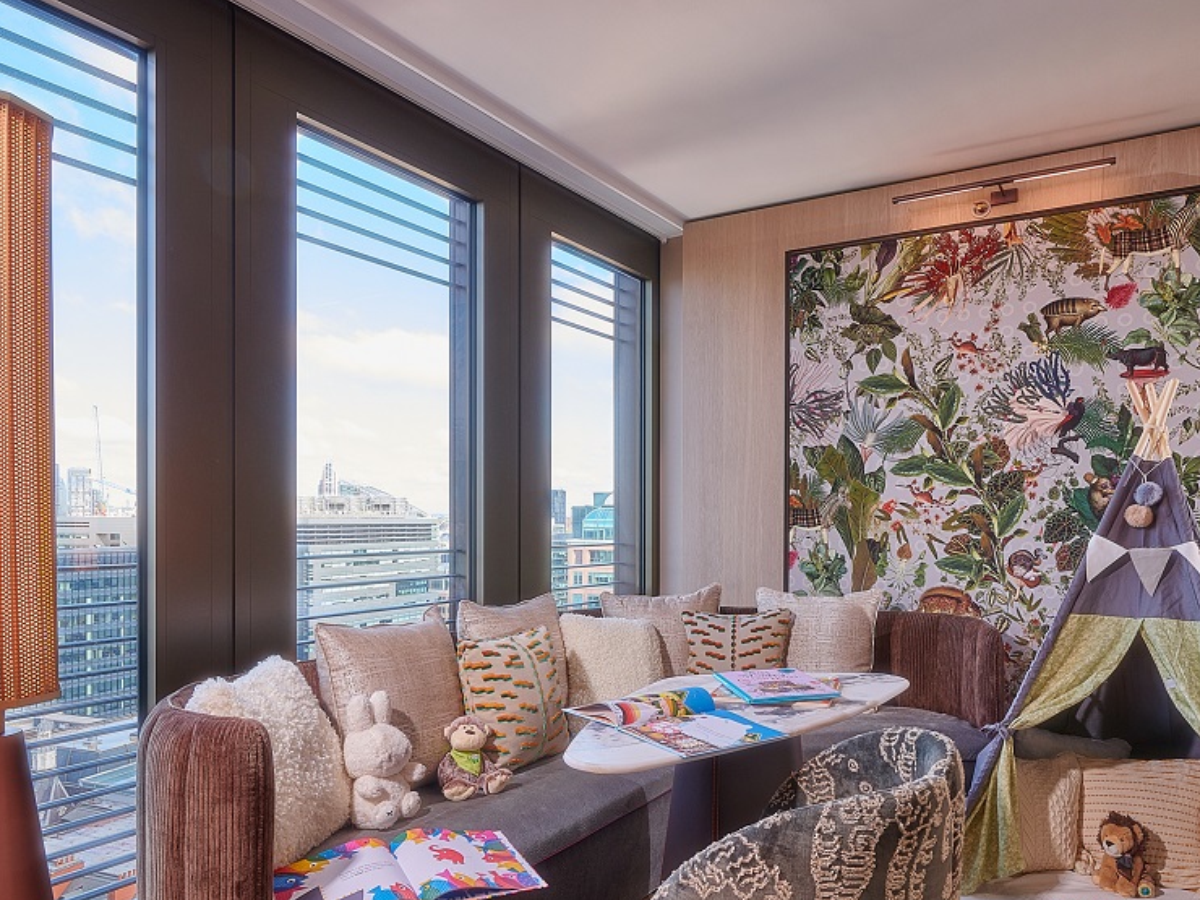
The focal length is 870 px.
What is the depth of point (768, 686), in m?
2.41
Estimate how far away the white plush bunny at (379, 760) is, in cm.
214.8
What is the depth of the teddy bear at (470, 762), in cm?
239.5
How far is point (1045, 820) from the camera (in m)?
2.84
